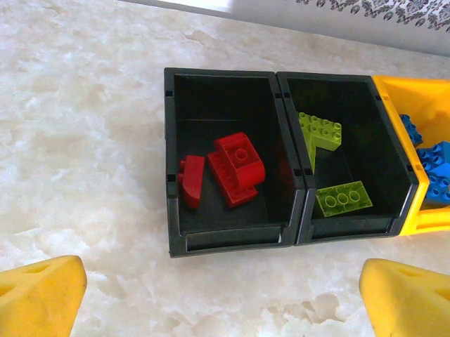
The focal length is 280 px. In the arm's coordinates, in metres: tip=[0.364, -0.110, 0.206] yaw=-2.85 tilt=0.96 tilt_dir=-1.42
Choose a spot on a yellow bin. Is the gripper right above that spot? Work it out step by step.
Yellow bin: at (394, 92)
Going straight down, the gripper lands at: (181, 301)
Error right in the picture ≈ 0.238 m
Error up in the picture ≈ 0.233 m
Picture right, in the arm's axes = (cos(yaw), sin(yaw)) = (cos(-2.85), sin(-2.85)) = (-0.958, -0.287)
Picture up, in the arm's axes = (-sin(yaw), cos(yaw)) = (0.287, -0.958)
Move = error right * picture right + error up * picture up = 0.238 * (-0.958, -0.287) + 0.233 * (0.287, -0.958) = (-0.161, -0.292) m
New position = tip + move = (0.364, -0.110) + (-0.161, -0.292) = (0.203, -0.402) m
Distance to move = sqrt((-0.161)^2 + (-0.292)^2) = 0.333 m
Lined up (within 0.02 m)? 0.333 >= 0.02, so no
